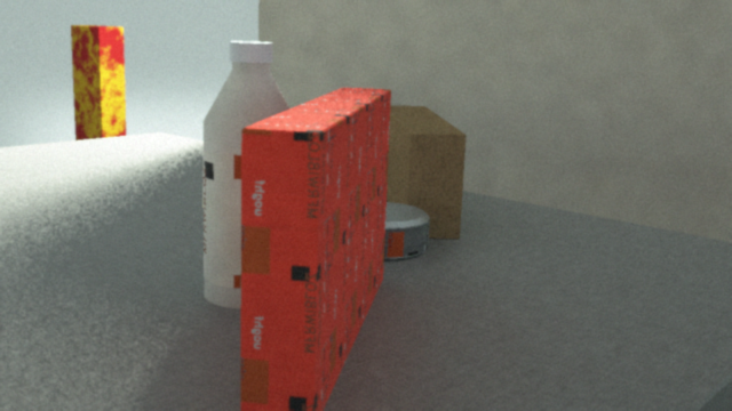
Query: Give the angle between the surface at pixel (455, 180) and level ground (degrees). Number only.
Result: 90
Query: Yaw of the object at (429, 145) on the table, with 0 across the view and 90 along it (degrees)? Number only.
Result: 85
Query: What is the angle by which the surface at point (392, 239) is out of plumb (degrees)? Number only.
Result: 0
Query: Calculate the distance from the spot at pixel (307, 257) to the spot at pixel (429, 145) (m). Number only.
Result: 0.391
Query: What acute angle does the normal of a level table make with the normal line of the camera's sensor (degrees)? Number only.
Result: 77
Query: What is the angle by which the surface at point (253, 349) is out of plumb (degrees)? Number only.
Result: 0
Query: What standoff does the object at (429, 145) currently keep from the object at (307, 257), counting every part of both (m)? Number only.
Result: 0.131
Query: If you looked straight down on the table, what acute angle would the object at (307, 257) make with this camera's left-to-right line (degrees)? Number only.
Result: 81
